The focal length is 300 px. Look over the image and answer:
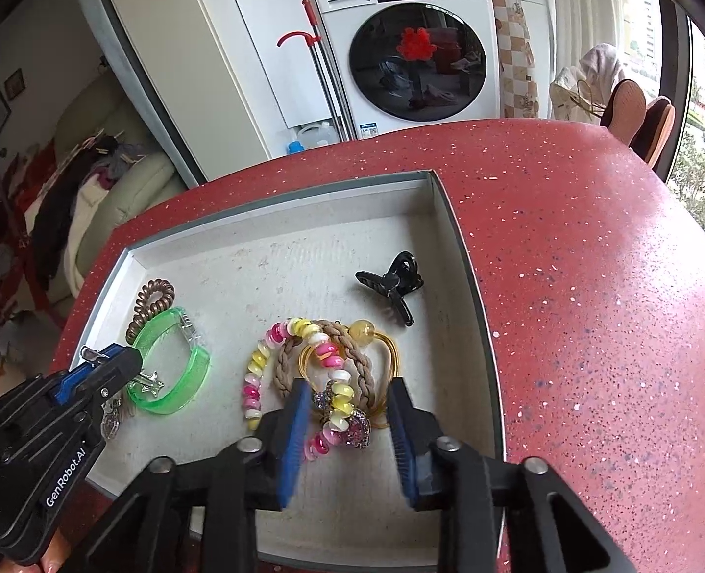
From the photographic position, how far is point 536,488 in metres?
0.052

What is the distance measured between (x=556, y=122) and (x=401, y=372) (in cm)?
36.9

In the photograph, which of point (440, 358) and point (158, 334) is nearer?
point (440, 358)

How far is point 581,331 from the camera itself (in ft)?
0.434

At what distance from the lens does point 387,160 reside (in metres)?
0.273

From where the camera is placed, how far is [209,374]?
16.5 centimetres

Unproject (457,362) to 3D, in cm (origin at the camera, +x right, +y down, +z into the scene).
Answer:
(5.0, 3.6, 13.5)

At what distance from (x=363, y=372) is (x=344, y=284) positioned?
2.60 inches

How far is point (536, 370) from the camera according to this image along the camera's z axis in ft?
0.420

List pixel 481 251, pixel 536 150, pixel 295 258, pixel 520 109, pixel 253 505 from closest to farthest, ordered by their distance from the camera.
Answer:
pixel 253 505
pixel 481 251
pixel 295 258
pixel 536 150
pixel 520 109

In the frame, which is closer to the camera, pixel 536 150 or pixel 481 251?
pixel 481 251

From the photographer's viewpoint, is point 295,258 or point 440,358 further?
point 295,258

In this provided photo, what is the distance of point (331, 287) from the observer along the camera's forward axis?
18.5cm

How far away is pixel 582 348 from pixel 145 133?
56.03 inches

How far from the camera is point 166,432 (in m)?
0.145

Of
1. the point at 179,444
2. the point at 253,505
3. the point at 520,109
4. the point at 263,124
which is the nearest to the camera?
the point at 253,505

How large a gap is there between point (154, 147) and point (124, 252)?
103.4 centimetres

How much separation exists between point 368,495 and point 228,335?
0.128 metres

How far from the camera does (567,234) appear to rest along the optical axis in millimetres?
174

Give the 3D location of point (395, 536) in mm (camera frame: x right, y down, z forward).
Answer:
(19, 106, 95)

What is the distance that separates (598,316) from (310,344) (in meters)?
0.166

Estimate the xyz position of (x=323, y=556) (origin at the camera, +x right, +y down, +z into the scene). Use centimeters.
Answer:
(-1.2, 11.6, 9.2)

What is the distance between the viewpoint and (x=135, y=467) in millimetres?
132
